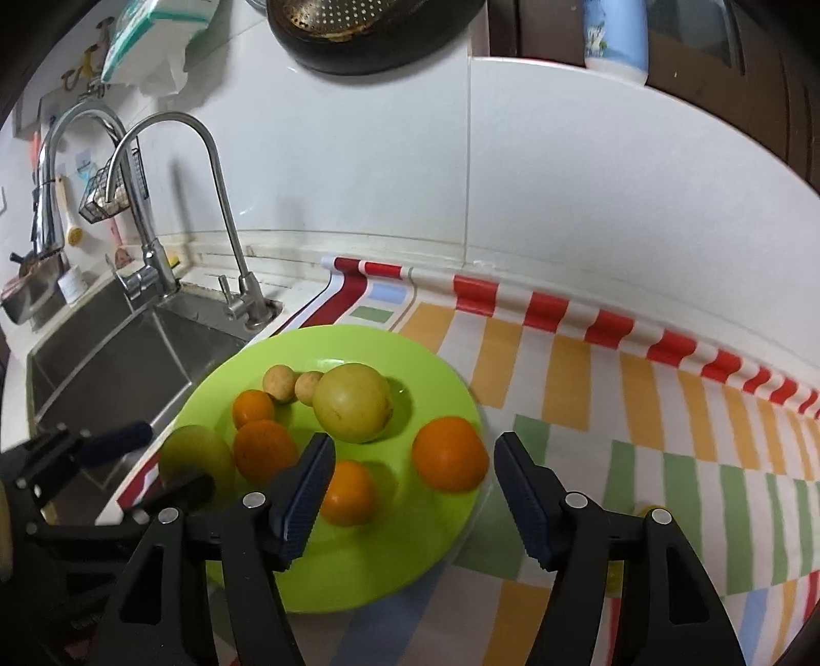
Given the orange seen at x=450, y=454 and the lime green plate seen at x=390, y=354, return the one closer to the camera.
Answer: the orange
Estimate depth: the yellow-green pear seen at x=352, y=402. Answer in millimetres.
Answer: 175 millimetres
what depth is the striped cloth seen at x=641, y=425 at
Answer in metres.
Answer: 0.198 metres
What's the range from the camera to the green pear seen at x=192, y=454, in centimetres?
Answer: 13.3 centimetres
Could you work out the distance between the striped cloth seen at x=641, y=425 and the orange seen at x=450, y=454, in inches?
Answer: 6.6 inches
